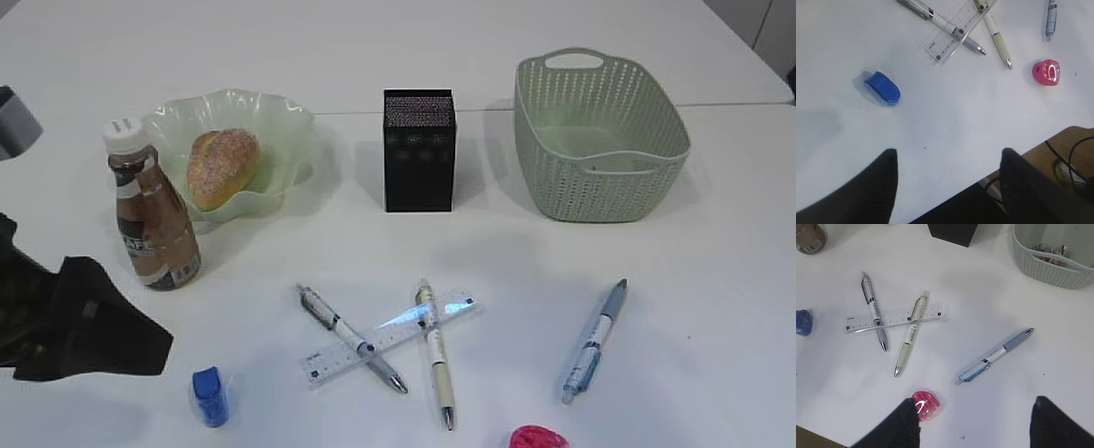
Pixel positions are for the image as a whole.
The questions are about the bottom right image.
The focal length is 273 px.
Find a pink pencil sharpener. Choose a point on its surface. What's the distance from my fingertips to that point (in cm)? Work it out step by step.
Where the fingertips would meet: at (972, 404), depth ≈ 12.1 cm
Pink pencil sharpener: at (925, 405), depth ≈ 39.9 cm
Forward = object depth - fingertip depth = 39.9 - 12.1 = 27.8 cm
Right of the fingertips ≈ -7.1 cm
Down from the fingertips ≈ 5.9 cm
Total distance = √(forward² + right² + down²) = √(27.8² + (-7.1)² + 5.9²) = 29.3 cm
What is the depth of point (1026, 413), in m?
0.402
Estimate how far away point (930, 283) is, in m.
0.468
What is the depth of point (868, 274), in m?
0.481
